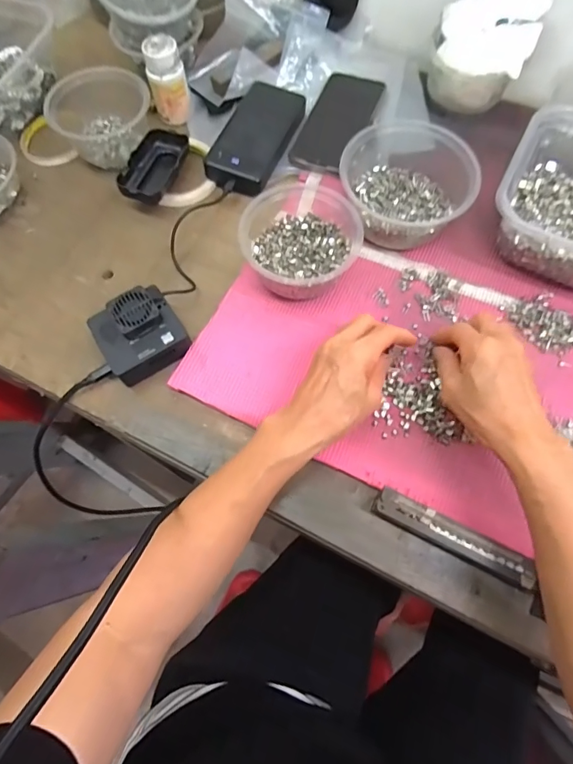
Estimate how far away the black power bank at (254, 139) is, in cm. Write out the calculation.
Endpoints: (280, 88), (222, 188)
Real size ≈ 13.9 cm
Size in the image = √((280 - 222)² + (188 - 88)²) = 116 px
Focal length ≈ 430 px
Distance = focal length × real size / size in the image = 430 × 13.9 / 116 = 51.5 cm
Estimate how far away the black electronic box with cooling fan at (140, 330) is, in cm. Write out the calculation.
Endpoints: (116, 296), (159, 371)
Real size ≈ 8.4 cm
Size in the image = √((159 - 116)² + (371 - 296)²) = 86 px
Distance = focal length × real size / size in the image = 430 × 8.4 / 86 = 42.0 cm
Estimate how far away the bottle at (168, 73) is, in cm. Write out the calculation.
Endpoints: (157, 33), (177, 126)
Real size ≈ 11.5 cm
Size in the image = √((177 - 157)² + (126 - 33)²) = 95 px
Distance = focal length × real size / size in the image = 430 × 11.5 / 95 = 52.1 cm
